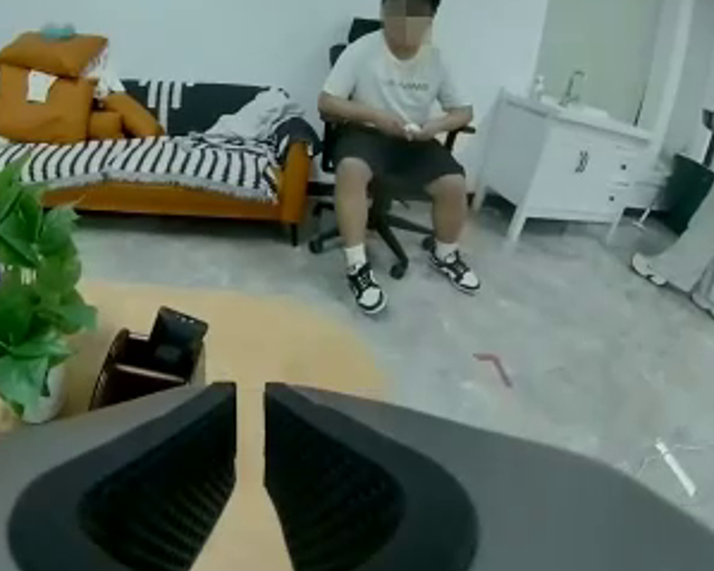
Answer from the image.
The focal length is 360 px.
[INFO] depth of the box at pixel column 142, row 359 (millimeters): 366
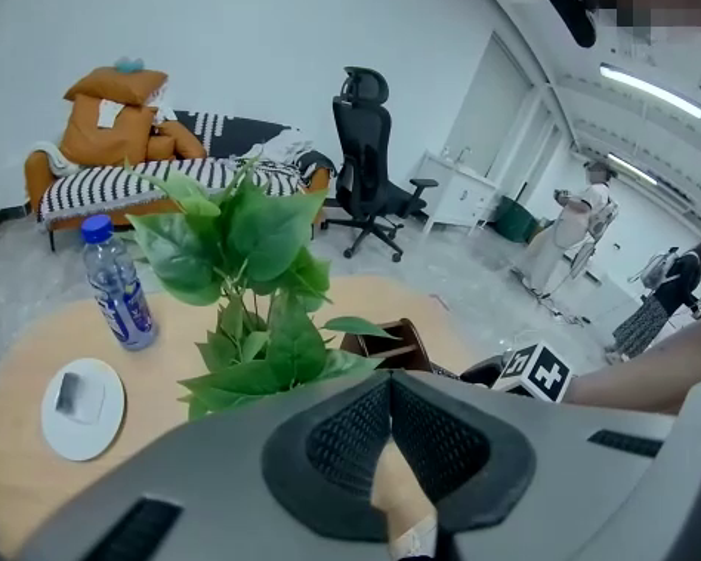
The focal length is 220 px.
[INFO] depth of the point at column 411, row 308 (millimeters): 558
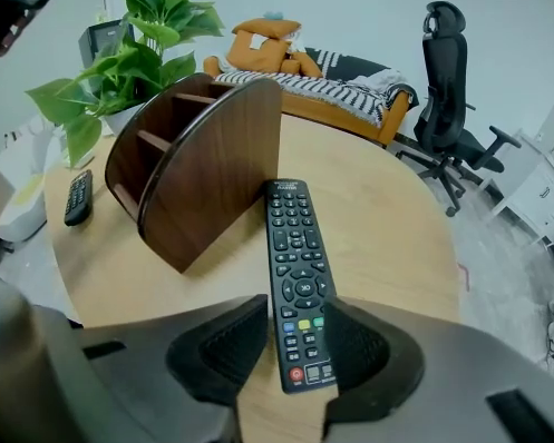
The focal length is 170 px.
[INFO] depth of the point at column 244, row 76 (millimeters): 1114
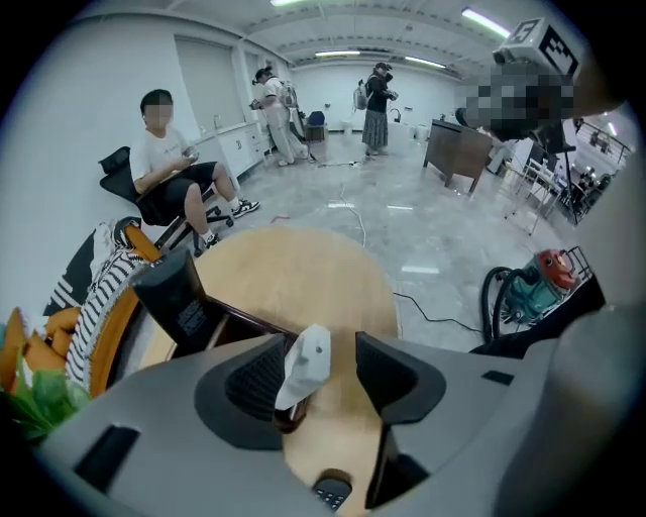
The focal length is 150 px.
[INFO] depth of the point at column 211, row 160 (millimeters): 1469
